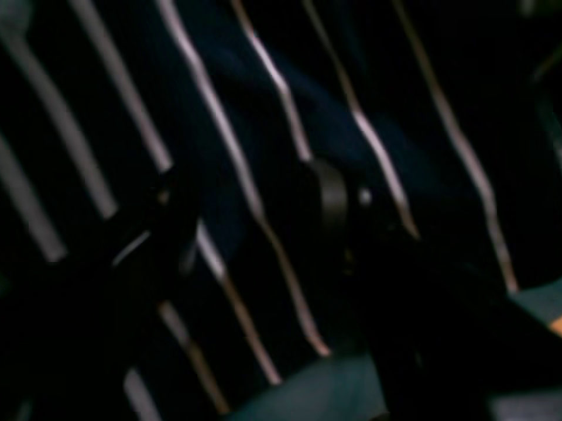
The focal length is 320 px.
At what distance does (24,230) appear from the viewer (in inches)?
6.06

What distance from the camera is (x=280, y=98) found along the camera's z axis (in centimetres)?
15.3

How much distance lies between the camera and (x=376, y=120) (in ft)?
0.513

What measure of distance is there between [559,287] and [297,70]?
0.538 feet

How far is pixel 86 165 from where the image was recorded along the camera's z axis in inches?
6.01

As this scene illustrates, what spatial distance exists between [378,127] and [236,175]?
7.2 centimetres

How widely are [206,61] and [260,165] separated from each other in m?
0.055

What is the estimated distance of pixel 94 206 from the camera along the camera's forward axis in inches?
6.08

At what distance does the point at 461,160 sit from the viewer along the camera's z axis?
152mm

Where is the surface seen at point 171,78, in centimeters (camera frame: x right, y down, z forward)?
(-5.2, -6.3, 14.9)

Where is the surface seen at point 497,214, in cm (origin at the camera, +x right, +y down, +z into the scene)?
(10.1, 0.2, 15.5)

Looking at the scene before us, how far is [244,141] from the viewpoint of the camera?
0.153 meters

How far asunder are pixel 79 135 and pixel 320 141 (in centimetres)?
11.8

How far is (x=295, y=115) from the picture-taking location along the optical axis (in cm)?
15.3

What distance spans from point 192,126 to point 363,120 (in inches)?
3.22

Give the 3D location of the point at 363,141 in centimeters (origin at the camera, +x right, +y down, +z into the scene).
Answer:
(3.9, -3.3, 15.4)

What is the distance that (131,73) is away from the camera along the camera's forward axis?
147 millimetres

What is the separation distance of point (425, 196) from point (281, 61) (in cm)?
9.4
